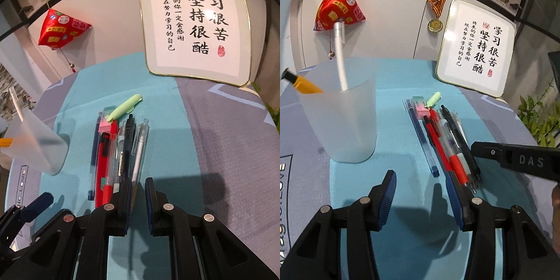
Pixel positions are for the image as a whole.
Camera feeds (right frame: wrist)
From the lens, pixel (x=493, y=136) is about 22.2 centimetres away.
Seen from the camera, the green highlighter at (x=433, y=98) lies at a depth of 22.6 centimetres.
Ranking the medal at (x=435, y=25) and the frosted plastic cup at (x=340, y=113) by depth, the farther comes out as the medal.
The vector from the teal mat at (x=395, y=132) to the frosted plastic cup at (x=340, y=113) has a length of 10.1 centimetres.
The picture puts the teal mat at (x=395, y=132) at a depth of 18.5 centimetres.
